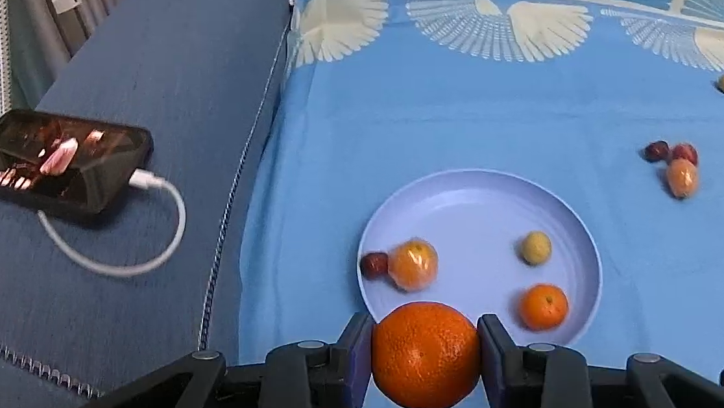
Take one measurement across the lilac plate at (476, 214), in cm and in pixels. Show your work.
Physical span ≈ 20.2 cm
Edge pixels: (362, 234), (601, 272)
Span in pixels = √((601 − 362)² + (272 − 234)²) = 242 px
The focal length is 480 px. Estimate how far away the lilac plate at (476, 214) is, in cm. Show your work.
Distance = focal length × physical span / span in pixels = 480 × 20.2 / 242 = 40.1 cm
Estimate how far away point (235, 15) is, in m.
0.45
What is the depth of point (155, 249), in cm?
26.2
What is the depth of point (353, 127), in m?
0.52
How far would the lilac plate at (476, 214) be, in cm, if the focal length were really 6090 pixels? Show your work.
Distance = focal length × physical span / span in pixels = 6090 × 20.2 / 242 = 508.3 cm
